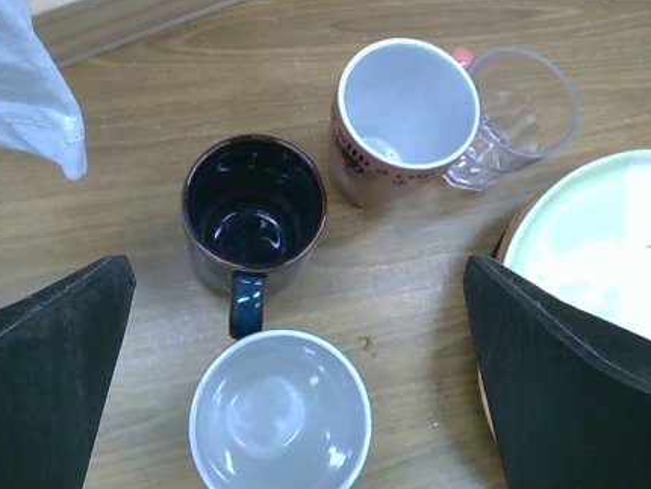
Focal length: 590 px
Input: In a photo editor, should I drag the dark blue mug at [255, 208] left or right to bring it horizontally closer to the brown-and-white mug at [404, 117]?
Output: Right.
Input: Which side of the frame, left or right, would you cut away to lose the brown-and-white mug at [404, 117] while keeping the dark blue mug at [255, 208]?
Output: Right.
